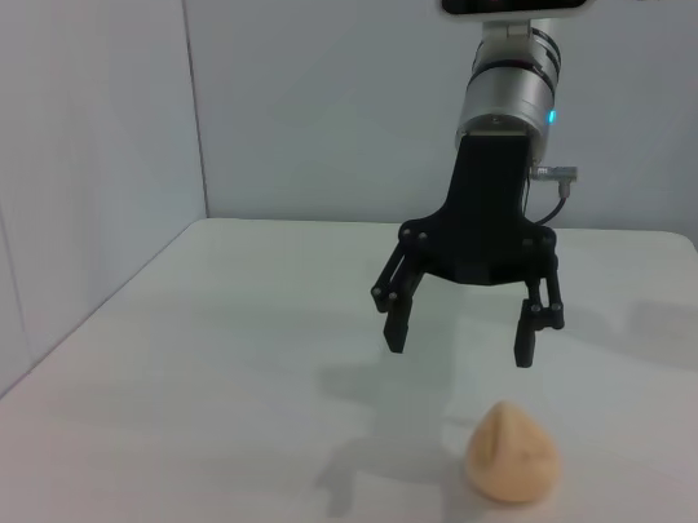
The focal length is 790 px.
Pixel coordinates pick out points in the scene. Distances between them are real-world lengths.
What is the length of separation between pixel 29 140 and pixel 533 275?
42.1 cm

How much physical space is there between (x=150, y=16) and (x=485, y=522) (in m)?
0.624

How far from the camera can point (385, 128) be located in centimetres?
93.3

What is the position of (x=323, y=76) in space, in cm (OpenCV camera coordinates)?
(-3.0, -21.7, 92.2)

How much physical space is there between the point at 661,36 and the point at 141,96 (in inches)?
21.79

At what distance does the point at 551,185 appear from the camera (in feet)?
3.106

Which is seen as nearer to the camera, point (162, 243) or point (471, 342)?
point (471, 342)

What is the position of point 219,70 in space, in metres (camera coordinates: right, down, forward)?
(-0.156, -0.230, 0.943)

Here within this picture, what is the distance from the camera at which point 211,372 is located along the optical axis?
655 millimetres

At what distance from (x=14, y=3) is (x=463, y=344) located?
1.503ft

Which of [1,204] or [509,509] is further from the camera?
[1,204]

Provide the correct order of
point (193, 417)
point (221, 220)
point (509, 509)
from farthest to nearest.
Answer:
point (221, 220)
point (193, 417)
point (509, 509)

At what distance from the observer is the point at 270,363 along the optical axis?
66.6cm

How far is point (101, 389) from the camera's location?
636 millimetres

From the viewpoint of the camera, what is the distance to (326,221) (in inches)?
38.80

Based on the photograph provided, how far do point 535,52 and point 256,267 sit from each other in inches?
16.42

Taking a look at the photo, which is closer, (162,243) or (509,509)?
(509,509)

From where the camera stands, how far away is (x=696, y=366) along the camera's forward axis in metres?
0.646

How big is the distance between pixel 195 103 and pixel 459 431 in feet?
1.881

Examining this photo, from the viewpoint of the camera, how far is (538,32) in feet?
1.810

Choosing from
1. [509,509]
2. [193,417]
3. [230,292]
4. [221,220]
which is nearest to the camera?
[509,509]

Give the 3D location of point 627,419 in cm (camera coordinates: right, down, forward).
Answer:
(20.3, 11.5, 57.9)

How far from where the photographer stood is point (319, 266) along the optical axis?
0.855m
